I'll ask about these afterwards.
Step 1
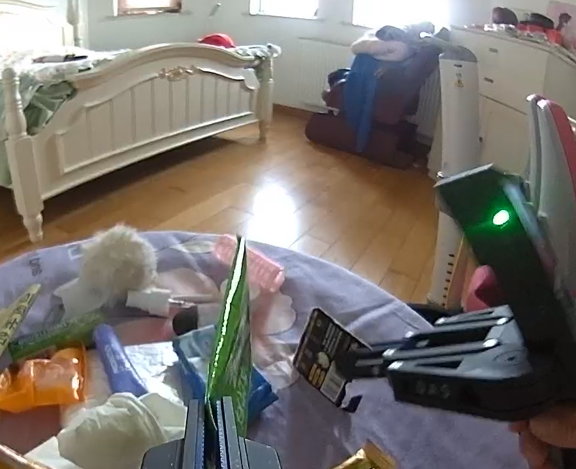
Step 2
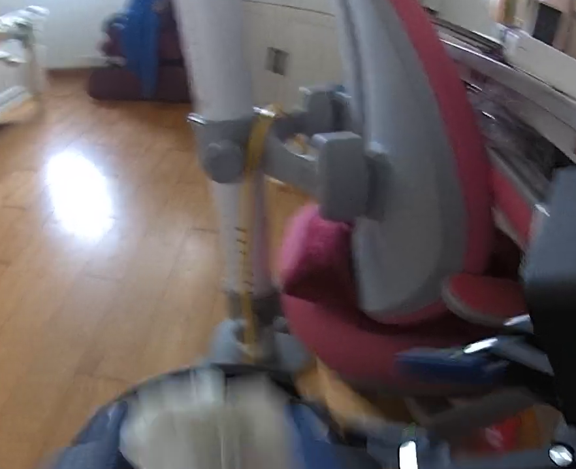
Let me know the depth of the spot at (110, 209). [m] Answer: 1.285 m
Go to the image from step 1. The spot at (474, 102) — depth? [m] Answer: 0.685 m
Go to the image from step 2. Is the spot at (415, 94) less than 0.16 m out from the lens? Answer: Nope
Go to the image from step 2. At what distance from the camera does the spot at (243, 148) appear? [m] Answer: 0.464 m
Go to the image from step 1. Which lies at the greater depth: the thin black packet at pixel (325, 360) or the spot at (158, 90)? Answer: The spot at (158, 90)
